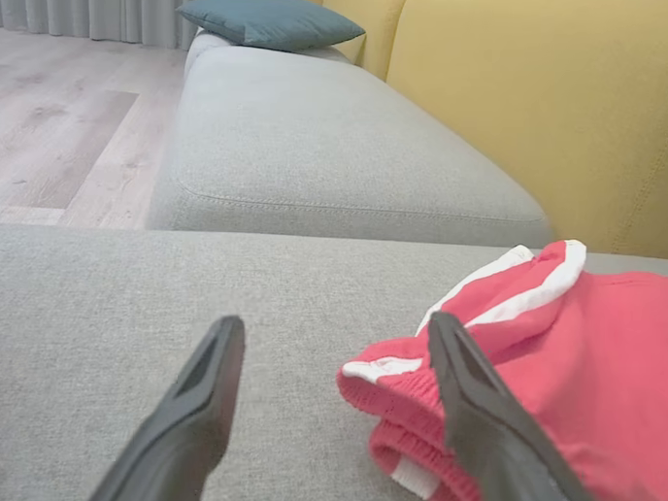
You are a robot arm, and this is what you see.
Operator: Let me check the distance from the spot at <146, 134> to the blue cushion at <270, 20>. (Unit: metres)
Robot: ~0.58 m
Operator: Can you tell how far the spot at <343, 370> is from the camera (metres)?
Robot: ~0.20 m
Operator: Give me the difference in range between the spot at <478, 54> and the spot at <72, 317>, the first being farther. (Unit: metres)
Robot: ~0.75 m
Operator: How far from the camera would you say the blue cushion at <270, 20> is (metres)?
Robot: ~1.54 m
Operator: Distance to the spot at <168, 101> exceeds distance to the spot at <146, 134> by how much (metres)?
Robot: ~0.45 m
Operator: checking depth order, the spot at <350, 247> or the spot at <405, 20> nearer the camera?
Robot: The spot at <350, 247>
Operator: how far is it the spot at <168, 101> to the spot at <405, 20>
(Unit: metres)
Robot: ~1.18 m
